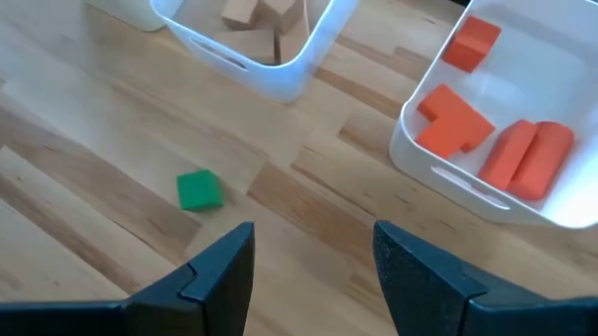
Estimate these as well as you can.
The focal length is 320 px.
Question: Give me the in-plane correction for aiming the gripper at the tan wooden block at <235, 15>. I need it in millimeters.
Answer: 62 mm left, then 97 mm up

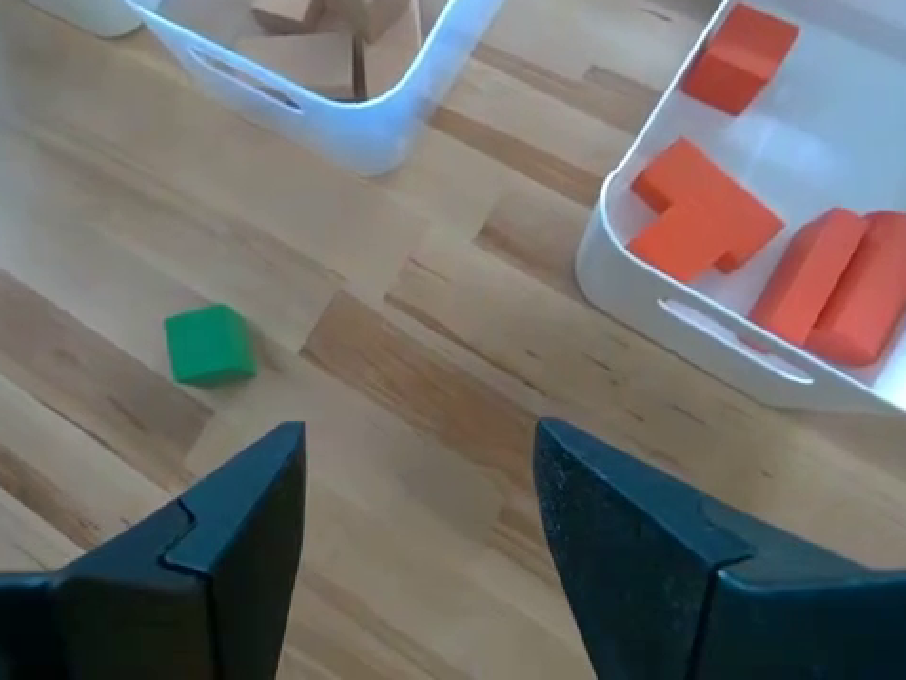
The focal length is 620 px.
Question: Give me the in-plane correction for aiming the gripper at the white bin at <847, 136>. I need it in millimeters.
Answer: 217 mm right, then 44 mm up

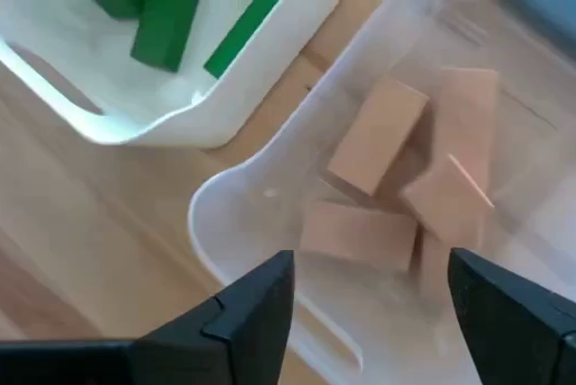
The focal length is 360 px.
Question: Give me the in-plane correction for aiming the gripper at the white bin at <62, 60>. I need it in millimeters.
Answer: 198 mm left, then 60 mm up

